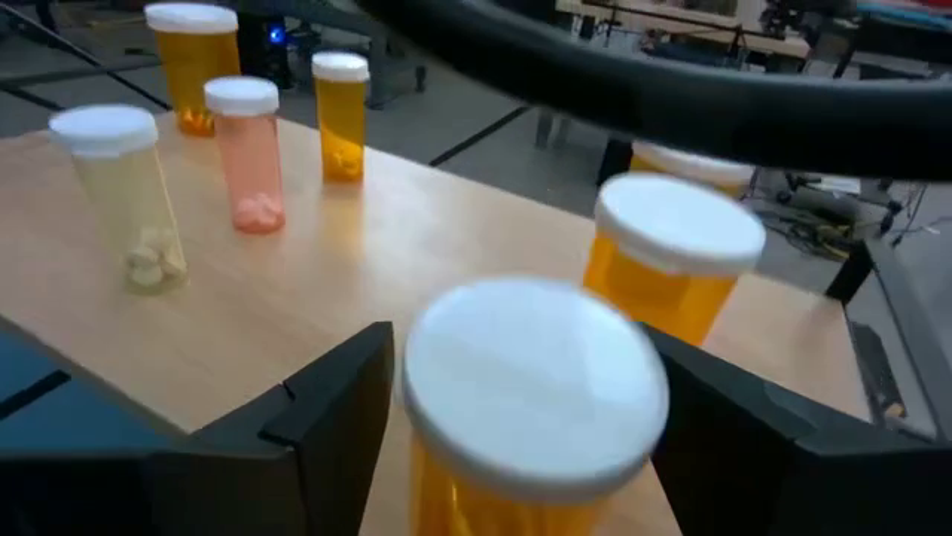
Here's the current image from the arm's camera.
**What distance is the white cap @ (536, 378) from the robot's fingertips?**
3.7 centimetres

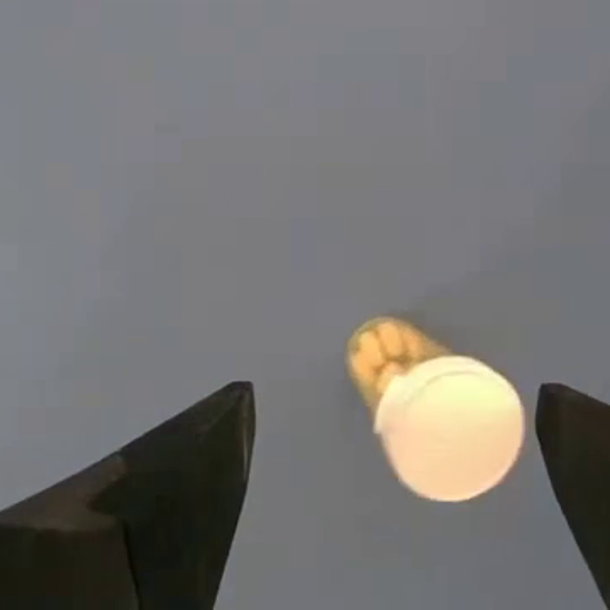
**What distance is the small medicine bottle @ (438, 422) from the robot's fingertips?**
0.9 centimetres

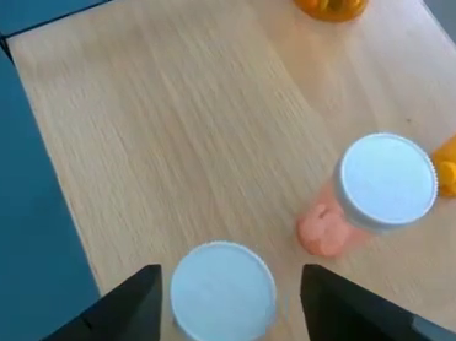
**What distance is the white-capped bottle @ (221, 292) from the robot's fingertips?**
1.3 centimetres

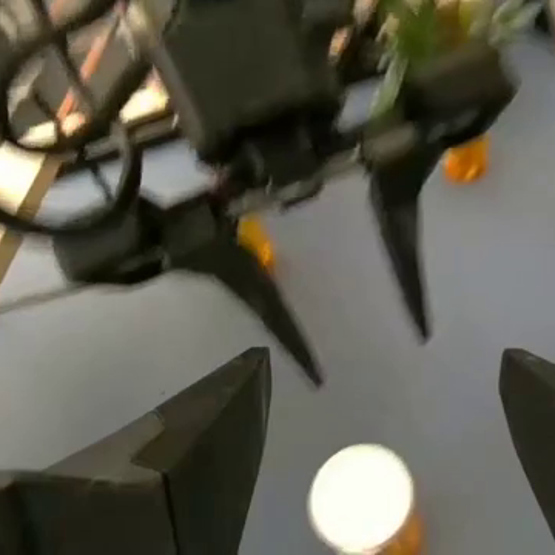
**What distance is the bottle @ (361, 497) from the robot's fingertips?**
13.3 centimetres

